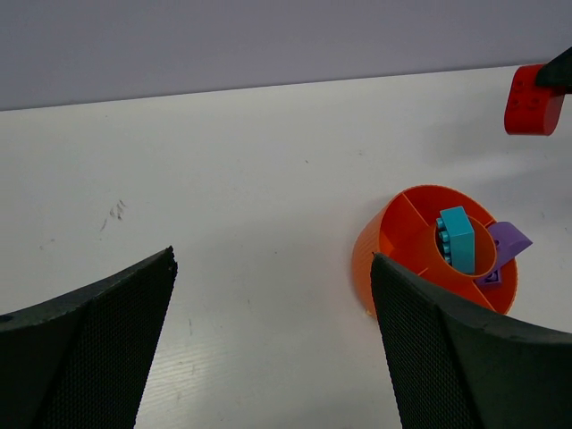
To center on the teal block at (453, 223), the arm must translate right.
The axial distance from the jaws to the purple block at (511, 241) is 11.0 centimeters.
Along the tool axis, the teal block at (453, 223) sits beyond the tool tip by 10.2 centimeters.
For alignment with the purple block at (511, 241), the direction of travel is right.
